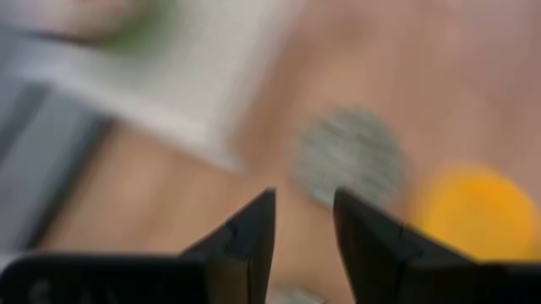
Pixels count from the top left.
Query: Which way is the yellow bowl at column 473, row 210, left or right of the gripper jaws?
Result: right
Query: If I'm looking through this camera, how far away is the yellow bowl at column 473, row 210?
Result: 12.2 inches
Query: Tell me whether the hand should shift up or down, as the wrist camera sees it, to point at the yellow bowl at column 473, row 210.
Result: down
